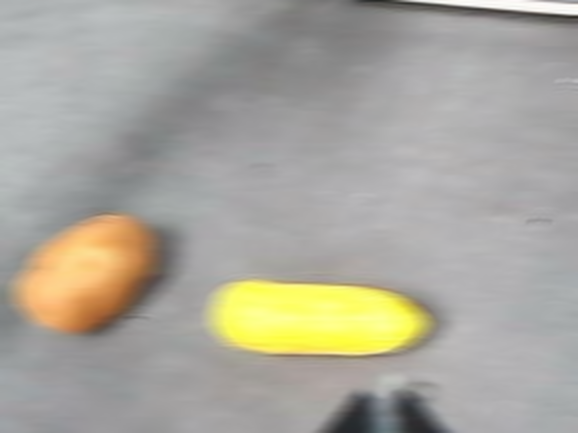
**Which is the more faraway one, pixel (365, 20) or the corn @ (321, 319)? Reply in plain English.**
Pixel (365, 20).

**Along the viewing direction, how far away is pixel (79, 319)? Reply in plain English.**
61.1 cm from the camera.

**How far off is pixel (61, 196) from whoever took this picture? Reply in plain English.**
Close to 73.5 cm.

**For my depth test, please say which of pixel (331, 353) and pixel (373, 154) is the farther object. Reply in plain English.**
Pixel (373, 154) lies farther out.

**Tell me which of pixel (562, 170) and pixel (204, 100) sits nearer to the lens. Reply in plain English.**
Pretty sure it's pixel (562, 170).

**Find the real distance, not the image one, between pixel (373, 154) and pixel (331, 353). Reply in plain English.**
16.3 cm or so.

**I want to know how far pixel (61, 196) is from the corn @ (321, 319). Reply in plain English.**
~29.4 cm

